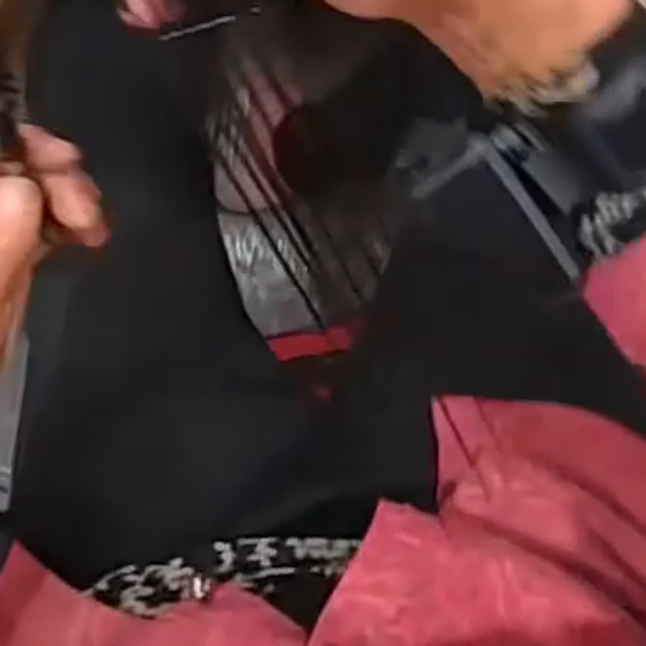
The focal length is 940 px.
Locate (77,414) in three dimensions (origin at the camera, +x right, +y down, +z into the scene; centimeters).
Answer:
(-13.0, 4.5, 51.2)

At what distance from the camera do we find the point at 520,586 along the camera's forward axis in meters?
0.403

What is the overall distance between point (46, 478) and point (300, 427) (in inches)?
5.48

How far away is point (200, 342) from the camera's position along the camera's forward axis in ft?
1.753

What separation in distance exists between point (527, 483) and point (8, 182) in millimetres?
258

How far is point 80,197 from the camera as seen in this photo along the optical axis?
38.7cm

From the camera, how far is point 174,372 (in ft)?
1.720

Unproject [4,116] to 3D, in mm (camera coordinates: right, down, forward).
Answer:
(-122, -79, 349)

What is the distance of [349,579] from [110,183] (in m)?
0.256

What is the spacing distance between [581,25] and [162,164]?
1.040 feet

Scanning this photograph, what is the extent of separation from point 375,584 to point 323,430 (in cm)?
18.6

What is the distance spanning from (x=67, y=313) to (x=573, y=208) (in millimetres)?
320

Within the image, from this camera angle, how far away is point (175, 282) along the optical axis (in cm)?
52.8

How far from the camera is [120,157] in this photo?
512 millimetres

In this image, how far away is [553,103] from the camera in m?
0.262

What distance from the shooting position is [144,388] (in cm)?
51.8

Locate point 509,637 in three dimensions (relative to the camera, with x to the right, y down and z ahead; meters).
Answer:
(0.073, 0.120, 0.396)

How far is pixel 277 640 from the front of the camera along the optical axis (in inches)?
14.92
